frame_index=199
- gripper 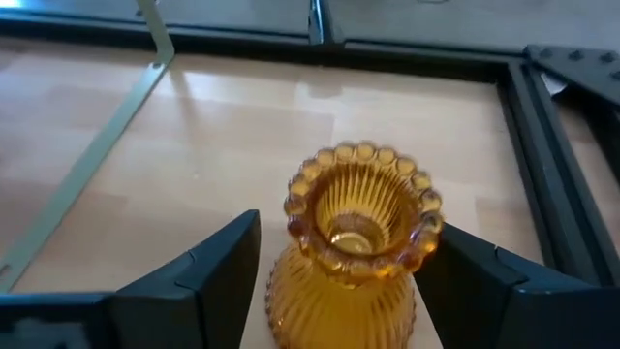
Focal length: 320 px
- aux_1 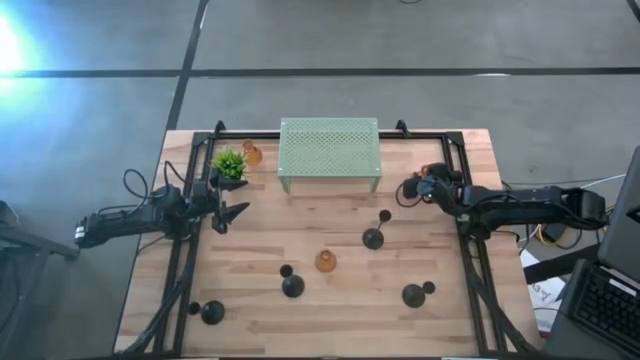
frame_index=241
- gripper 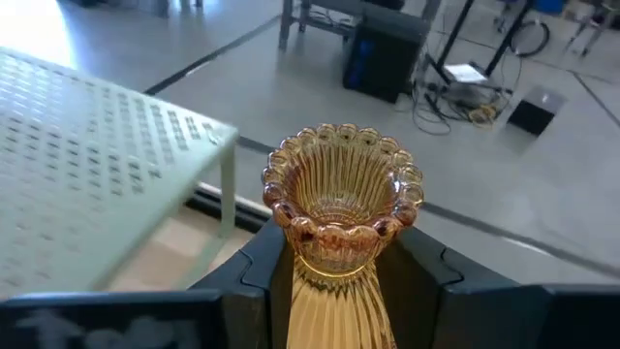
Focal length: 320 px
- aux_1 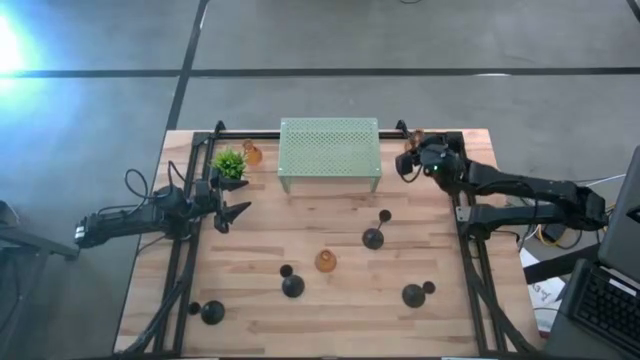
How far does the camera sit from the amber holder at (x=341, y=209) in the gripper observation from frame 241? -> 9.4cm
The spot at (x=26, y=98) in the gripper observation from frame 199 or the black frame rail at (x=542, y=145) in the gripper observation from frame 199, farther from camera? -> The spot at (x=26, y=98) in the gripper observation from frame 199
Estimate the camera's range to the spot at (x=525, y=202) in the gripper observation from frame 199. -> 17.8cm
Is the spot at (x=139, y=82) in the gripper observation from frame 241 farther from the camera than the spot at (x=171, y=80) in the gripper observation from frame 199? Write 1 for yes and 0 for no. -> 1
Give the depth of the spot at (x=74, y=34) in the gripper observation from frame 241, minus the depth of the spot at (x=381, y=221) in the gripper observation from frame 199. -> 226.7cm
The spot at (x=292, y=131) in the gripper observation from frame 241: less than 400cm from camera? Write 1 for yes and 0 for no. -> 1
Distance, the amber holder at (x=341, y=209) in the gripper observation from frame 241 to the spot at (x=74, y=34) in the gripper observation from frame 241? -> 306.2cm
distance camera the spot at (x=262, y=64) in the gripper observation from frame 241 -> 256.9cm
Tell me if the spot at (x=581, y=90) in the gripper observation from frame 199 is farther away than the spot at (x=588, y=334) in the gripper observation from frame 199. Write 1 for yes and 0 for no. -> 1
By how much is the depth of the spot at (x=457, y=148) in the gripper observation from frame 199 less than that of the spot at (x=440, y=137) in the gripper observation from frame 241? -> 207.2cm
